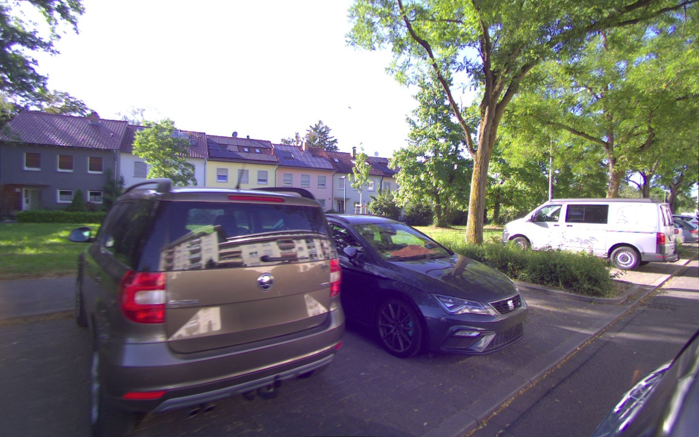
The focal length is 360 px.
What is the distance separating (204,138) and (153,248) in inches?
1594

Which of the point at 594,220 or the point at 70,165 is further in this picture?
the point at 70,165

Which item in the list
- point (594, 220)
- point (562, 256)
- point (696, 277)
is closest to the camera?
point (562, 256)

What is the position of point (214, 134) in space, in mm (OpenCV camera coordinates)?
(-15330, -8945, 42370)

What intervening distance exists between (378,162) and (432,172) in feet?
84.8

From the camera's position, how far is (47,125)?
105 feet

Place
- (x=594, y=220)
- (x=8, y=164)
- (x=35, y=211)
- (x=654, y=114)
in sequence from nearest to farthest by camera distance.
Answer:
(x=594, y=220)
(x=654, y=114)
(x=35, y=211)
(x=8, y=164)

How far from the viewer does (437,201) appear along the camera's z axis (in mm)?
30408

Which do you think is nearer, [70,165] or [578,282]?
[578,282]

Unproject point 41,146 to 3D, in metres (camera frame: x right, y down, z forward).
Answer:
(-25.07, -5.36, 29.83)

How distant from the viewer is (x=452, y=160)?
93.4 ft

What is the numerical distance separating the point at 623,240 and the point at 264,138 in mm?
39869

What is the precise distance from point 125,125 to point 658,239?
4049 cm

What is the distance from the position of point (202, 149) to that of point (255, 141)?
7627mm

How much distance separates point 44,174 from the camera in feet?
98.4

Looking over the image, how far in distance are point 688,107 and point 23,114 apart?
152 feet

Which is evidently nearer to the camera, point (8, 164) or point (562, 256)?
point (562, 256)

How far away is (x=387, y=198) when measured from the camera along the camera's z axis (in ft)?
118

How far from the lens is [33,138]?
2956 centimetres

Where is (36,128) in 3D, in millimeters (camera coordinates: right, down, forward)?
(-26596, -7137, 31191)

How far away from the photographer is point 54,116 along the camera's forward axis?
1331 inches

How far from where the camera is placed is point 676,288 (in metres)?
7.64

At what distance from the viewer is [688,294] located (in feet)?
23.3
